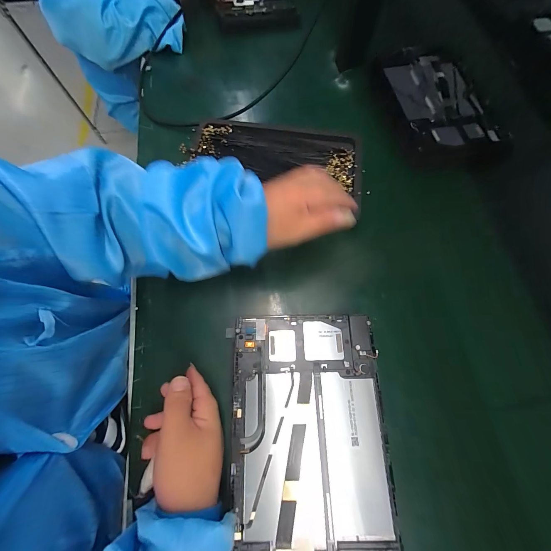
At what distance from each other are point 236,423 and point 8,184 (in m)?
0.269

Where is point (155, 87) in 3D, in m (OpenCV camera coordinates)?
(-0.218, -0.341, 0.478)

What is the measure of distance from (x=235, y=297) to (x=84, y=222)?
0.187 metres

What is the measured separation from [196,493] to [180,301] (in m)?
0.202

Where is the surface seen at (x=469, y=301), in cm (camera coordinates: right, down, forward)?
(28.9, 3.9, 39.3)

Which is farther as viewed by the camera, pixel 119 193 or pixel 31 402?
pixel 119 193

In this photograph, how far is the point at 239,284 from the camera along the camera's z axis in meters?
0.361

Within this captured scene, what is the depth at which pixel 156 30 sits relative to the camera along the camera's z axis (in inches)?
18.64

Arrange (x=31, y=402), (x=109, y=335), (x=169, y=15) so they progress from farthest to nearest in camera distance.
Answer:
1. (x=169, y=15)
2. (x=109, y=335)
3. (x=31, y=402)

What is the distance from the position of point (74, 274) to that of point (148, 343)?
126 millimetres

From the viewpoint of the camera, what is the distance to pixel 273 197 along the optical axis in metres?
0.242

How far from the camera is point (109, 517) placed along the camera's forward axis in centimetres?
23.1

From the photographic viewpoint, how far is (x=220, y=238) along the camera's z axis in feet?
0.851

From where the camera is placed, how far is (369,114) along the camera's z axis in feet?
1.427

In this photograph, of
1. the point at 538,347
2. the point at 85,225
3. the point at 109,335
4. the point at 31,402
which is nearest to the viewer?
the point at 31,402

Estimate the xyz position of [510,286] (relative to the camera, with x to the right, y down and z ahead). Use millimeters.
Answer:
(334, 15, 375)

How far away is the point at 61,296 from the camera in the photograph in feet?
0.700

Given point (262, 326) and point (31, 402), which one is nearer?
point (31, 402)

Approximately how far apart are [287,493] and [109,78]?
875mm

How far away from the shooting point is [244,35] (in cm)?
51.6

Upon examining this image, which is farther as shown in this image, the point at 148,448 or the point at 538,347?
the point at 538,347

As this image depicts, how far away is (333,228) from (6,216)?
0.256m

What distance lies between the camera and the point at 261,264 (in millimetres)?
363
